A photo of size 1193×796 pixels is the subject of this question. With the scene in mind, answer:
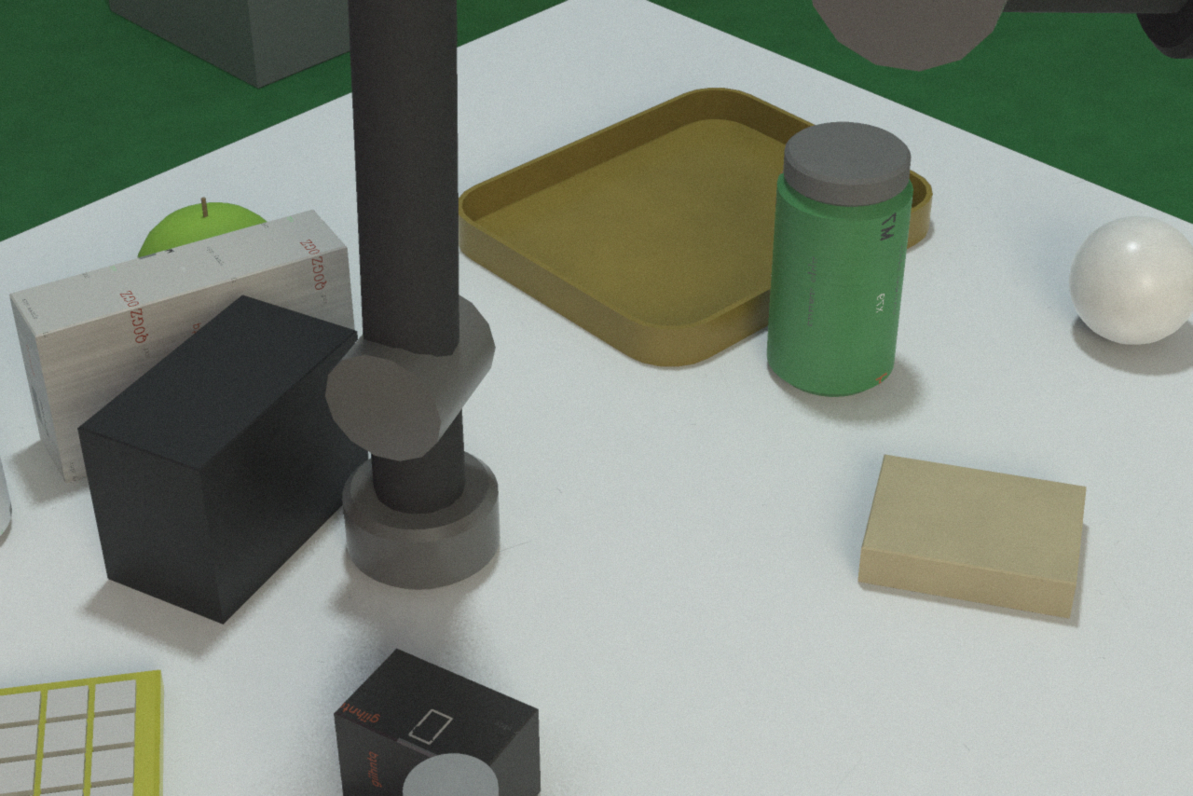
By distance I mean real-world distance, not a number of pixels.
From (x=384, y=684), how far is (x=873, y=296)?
33.1 cm

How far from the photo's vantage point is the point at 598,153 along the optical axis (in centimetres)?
115.9

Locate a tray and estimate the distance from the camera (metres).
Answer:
(651,225), 1.106 metres

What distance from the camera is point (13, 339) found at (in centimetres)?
101.9

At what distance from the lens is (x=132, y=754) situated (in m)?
0.757

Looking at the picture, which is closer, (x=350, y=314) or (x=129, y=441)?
(x=129, y=441)

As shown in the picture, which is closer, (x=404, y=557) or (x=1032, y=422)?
(x=404, y=557)

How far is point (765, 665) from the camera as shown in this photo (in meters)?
0.821

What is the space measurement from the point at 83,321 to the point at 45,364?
1.05 inches

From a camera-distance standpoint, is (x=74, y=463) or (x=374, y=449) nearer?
(x=374, y=449)

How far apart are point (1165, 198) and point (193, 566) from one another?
73.61 inches

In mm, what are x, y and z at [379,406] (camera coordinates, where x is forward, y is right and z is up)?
(805, -90, -4)

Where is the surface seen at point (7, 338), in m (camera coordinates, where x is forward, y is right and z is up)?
(1.020, -0.311, 0.031)

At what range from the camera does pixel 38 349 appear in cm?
87.4

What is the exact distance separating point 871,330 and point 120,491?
36.9 cm

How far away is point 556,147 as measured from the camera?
3.893 feet

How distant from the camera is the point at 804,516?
0.900 metres

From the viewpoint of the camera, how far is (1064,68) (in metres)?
2.730
